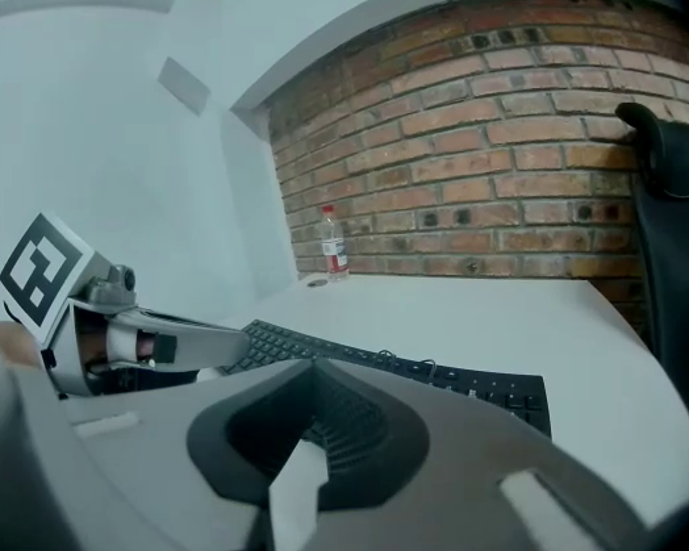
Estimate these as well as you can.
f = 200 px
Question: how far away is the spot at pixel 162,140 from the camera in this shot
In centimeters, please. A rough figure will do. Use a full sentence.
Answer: By my estimate, the spot at pixel 162,140 is 42 cm from the camera.

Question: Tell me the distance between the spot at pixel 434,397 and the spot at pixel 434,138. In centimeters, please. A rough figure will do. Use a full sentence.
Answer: The direct distance between the spot at pixel 434,397 and the spot at pixel 434,138 works out to 52 cm.

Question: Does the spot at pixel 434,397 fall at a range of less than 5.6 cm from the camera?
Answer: no

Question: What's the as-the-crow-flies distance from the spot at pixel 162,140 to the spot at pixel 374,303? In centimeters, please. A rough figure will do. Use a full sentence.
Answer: distance from the spot at pixel 162,140 to the spot at pixel 374,303 is roughly 85 cm

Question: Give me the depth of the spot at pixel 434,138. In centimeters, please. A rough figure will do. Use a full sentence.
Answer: Relative to the camera, the spot at pixel 434,138 sits at a depth of 40 cm.

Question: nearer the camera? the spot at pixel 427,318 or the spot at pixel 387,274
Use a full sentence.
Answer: Of the spot at pixel 427,318 and the spot at pixel 387,274, nearest the camera position is the spot at pixel 427,318.

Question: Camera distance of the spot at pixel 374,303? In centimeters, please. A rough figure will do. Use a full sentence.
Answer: The camera sees the spot at pixel 374,303 at a depth of 44 cm.

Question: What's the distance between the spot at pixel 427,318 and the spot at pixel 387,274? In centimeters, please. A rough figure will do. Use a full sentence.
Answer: The estimated distance from the spot at pixel 387,274 to the spot at pixel 427,318 is 25 cm.

